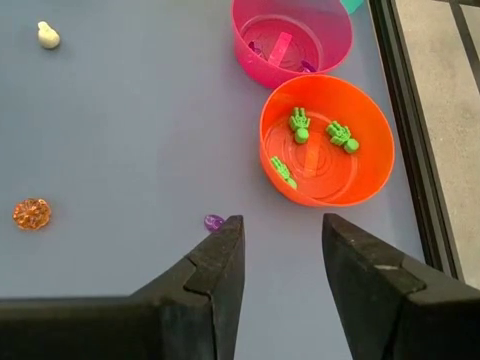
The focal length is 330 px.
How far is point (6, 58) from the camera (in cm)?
27.4
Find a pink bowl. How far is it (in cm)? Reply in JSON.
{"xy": [293, 33], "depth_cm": 34.8}
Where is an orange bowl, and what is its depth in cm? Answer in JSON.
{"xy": [339, 178], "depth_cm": 30.3}
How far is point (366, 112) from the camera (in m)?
0.29
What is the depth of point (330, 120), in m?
0.32
